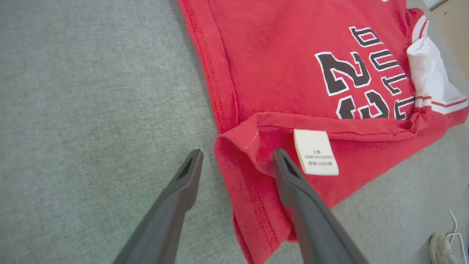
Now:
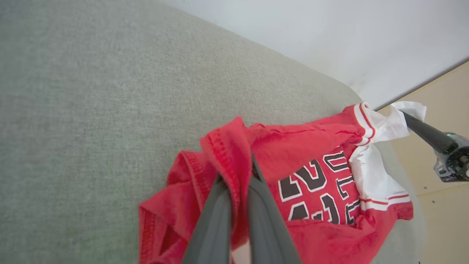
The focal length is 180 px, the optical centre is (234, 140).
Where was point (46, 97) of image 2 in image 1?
[104, 100]
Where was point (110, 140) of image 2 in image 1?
[176, 129]
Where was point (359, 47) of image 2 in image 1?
out of view
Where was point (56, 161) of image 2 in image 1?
[141, 160]
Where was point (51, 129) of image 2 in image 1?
[123, 132]
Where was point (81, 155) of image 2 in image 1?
[158, 149]
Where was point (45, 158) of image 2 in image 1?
[131, 160]
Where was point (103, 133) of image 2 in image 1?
[167, 124]
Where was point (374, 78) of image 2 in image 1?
out of view
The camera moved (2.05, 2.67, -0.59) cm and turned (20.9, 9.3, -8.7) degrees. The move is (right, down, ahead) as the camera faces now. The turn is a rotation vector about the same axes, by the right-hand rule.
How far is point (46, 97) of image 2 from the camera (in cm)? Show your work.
Match in image 1: (104, 100)
Lens distortion: too large to triangulate
Depth by eye ≈ 10.4 cm
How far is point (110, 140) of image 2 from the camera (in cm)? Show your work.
Match in image 1: (176, 129)
Lens distortion: small
Without the rotation = (176, 129) rotated by (-20.9, -9.3, 8.7) degrees = (136, 186)
Parallax in y = 186 − 140 = 46 px
Pixels from centre = 186 − 140 = 46 px
Depth = (focal length × move down − pixels from centre × move ahead) / parallax = (180 × 2.67 − 46 × (-0.59)) / 46 = (480.6 − (-27.14)) / 46 = 507.74 / 46 = 11.0 cm
